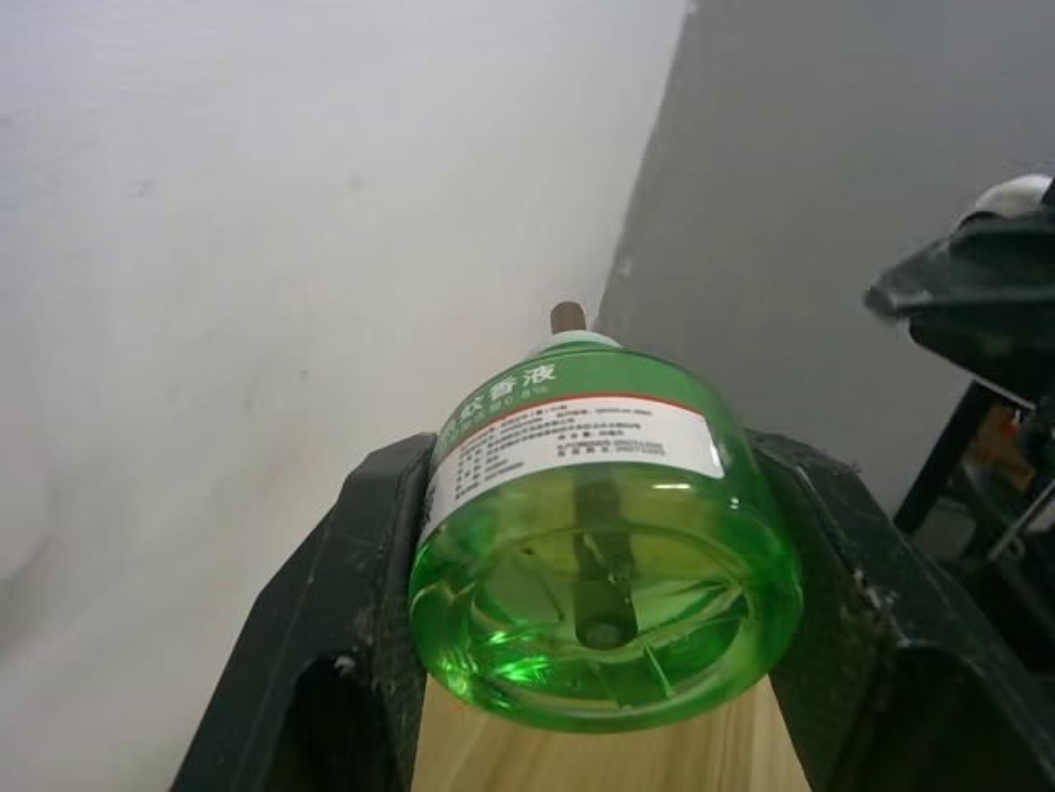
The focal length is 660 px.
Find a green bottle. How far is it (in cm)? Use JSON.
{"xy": [605, 584], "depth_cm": 6.9}
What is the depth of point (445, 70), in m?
0.29
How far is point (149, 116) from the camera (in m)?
0.17
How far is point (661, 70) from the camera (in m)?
0.61
